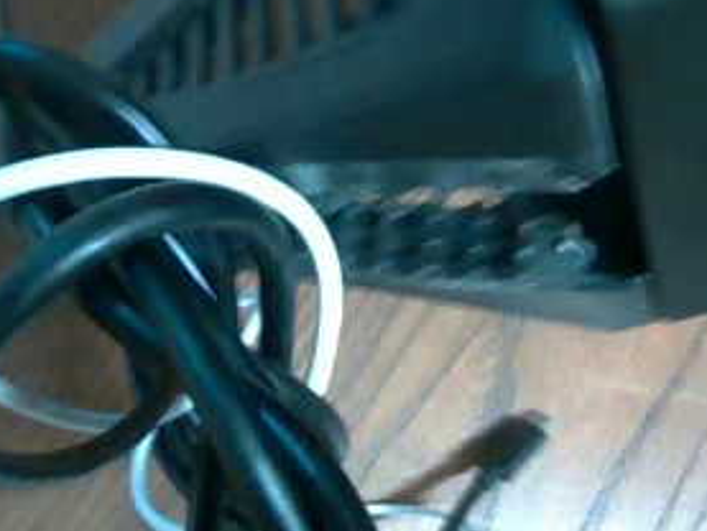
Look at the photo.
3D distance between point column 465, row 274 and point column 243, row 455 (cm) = 4.5
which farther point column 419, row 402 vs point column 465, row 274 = point column 419, row 402
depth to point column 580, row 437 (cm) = 26.0
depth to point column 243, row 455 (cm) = 8.1
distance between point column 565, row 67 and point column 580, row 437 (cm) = 21.2
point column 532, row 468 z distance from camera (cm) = 25.4
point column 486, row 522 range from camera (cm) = 24.7
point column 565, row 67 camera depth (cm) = 6.7
